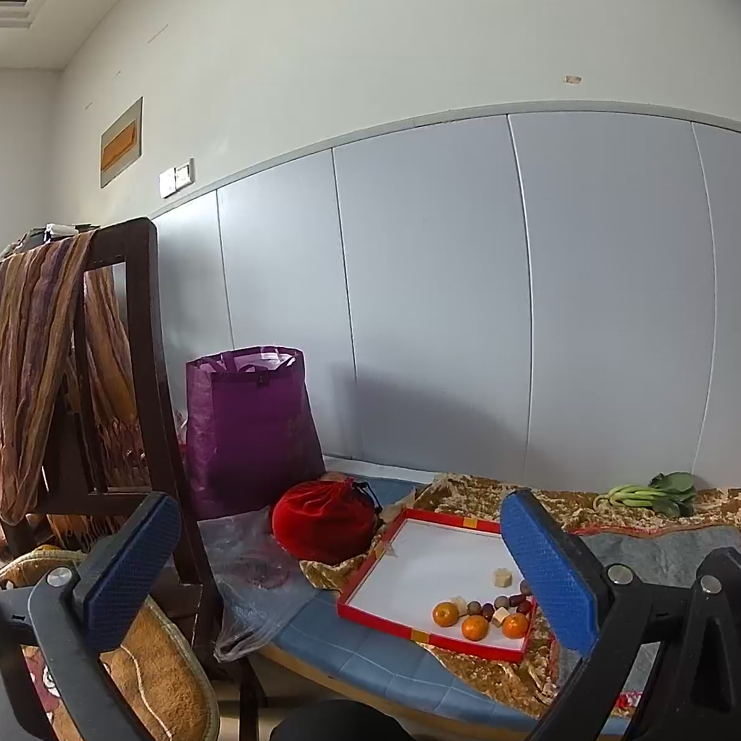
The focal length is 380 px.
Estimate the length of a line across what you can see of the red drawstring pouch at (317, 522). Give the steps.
Real size ≈ 18.1 cm
Edges: (271, 526), (379, 518)
Size in the image = √((379 − 271)² + (526 − 518)²) = 108 px
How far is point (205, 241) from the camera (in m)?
1.002
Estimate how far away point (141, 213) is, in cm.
115.1
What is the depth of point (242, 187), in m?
0.886
